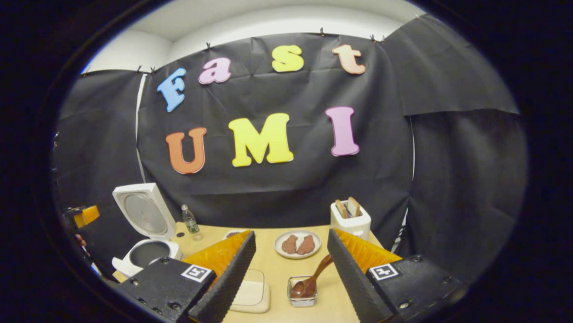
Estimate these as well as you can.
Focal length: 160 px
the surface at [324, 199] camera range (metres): 0.888
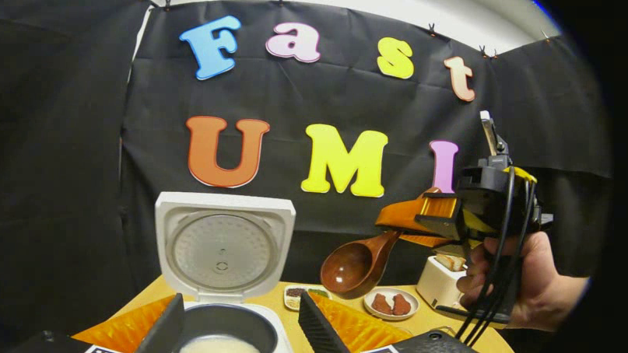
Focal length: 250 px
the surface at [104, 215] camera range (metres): 0.647
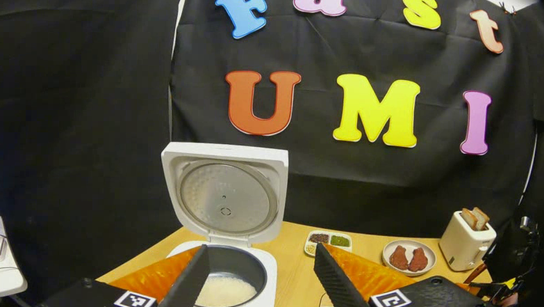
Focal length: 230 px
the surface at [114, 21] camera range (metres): 0.549
